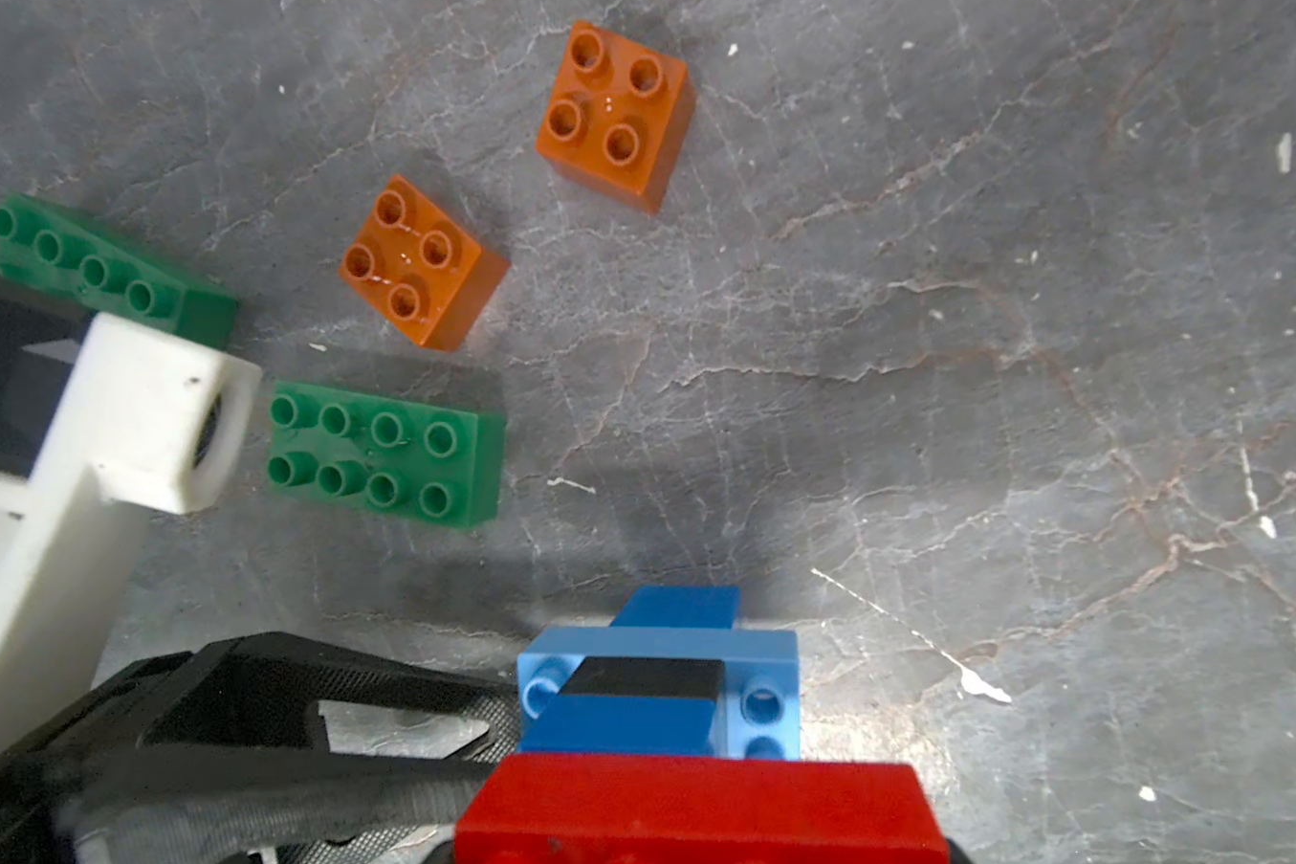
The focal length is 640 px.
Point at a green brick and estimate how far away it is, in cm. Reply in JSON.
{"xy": [406, 460], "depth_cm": 18.5}
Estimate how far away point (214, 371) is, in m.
0.121
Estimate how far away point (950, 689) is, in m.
0.191
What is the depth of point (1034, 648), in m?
0.187
